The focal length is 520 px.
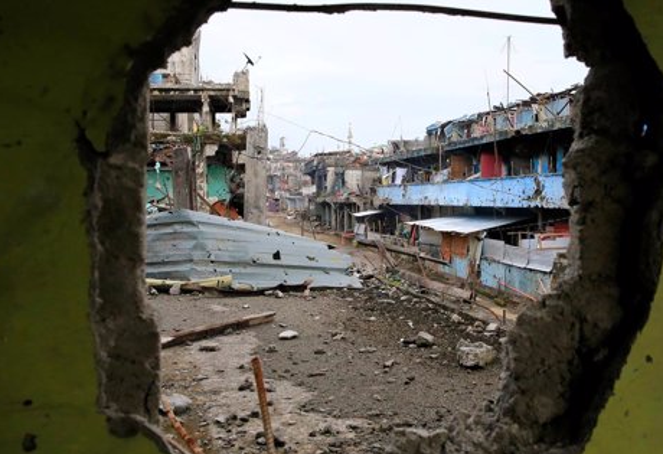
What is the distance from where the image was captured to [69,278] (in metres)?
1.37

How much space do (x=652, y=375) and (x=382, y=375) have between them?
404 centimetres

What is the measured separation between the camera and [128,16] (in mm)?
1347

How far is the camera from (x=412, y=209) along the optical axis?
3222 centimetres

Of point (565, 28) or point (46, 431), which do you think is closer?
point (46, 431)

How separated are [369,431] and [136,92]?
10.6ft

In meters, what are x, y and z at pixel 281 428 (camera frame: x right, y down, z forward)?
(-0.36, 1.50, 3.91)

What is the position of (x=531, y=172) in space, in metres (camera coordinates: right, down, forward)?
(8.14, -2.22, 20.69)

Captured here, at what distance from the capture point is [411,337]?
7084mm

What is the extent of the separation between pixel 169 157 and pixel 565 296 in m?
16.3

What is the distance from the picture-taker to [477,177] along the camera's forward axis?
21396 millimetres

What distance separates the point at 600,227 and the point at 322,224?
42506mm

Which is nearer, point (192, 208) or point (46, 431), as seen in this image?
point (46, 431)

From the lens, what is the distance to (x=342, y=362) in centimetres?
570

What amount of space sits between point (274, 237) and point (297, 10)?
978 cm

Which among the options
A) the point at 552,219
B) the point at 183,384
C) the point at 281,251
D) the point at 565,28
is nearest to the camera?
the point at 565,28

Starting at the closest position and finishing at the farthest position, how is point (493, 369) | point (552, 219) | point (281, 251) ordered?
1. point (493, 369)
2. point (281, 251)
3. point (552, 219)

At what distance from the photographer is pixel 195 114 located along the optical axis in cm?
2481

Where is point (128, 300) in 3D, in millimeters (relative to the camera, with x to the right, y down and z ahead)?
(-563, 206, 1504)

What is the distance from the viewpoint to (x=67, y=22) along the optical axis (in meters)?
1.33

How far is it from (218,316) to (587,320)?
643 centimetres

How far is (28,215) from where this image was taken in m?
1.35
